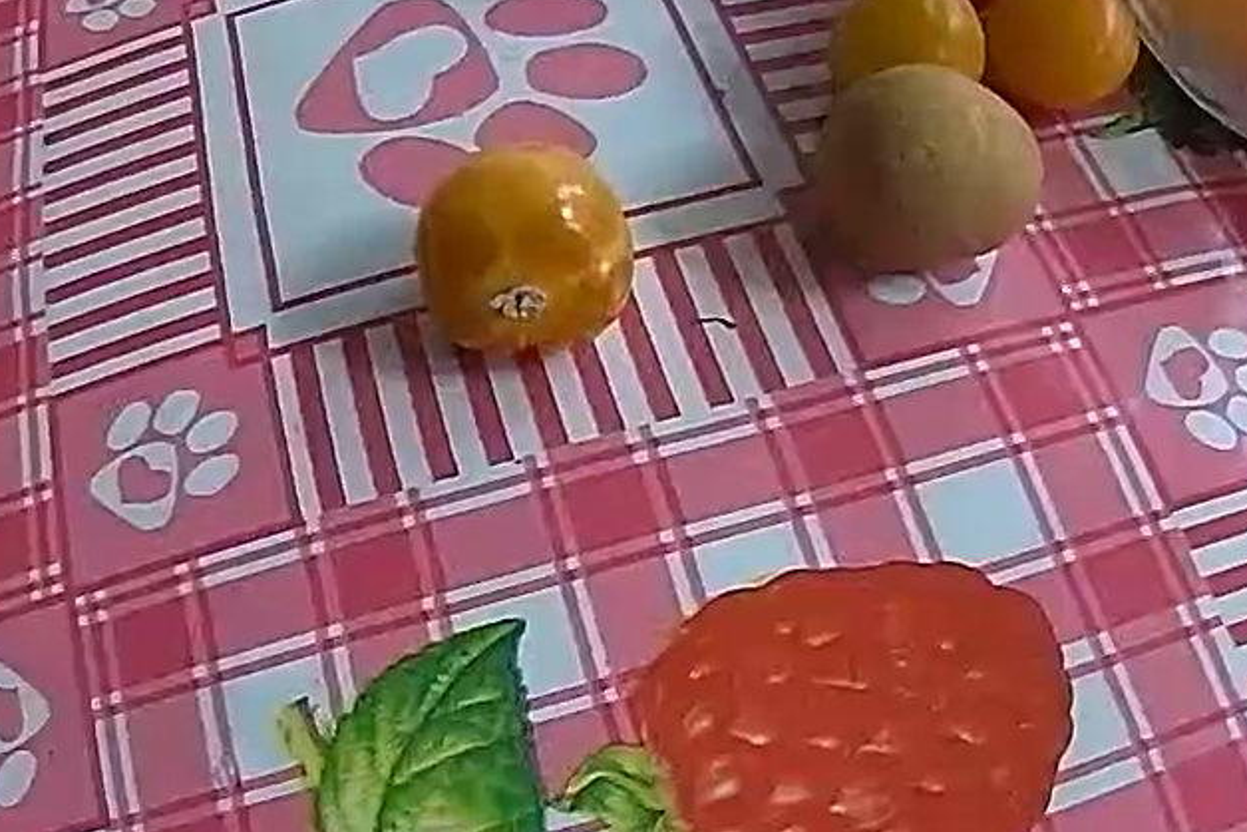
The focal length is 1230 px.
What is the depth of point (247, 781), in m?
0.13
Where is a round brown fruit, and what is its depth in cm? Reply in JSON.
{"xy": [923, 164], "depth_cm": 12.9}
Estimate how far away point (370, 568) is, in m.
0.14
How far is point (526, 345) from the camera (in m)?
0.14
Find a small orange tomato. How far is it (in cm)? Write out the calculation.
Pixel: (526, 235)
Opposite edges: (414, 249), (631, 249)
Apparent size = 631 - 414 = 217 px
Actual size ~ 2.4 cm
Distance = focal length * actual size / apparent size = 1230 * 2.4 / 217 = 13.6 cm
